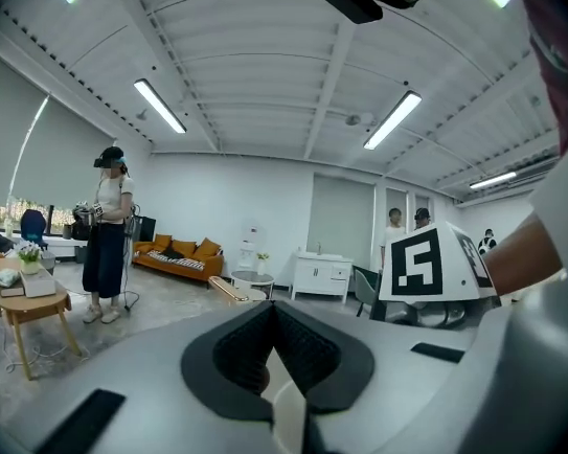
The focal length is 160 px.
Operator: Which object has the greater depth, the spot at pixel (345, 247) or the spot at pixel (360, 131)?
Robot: The spot at pixel (345, 247)
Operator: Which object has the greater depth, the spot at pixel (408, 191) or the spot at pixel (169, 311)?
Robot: The spot at pixel (408, 191)
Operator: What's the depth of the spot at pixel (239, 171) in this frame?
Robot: About 10.2 feet
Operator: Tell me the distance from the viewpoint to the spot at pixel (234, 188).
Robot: About 10.1 feet
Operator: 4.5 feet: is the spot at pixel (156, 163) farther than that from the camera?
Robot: Yes
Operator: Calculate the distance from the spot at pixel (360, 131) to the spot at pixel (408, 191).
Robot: About 7.6 feet
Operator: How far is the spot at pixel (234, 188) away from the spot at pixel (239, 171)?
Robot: About 1.3 feet
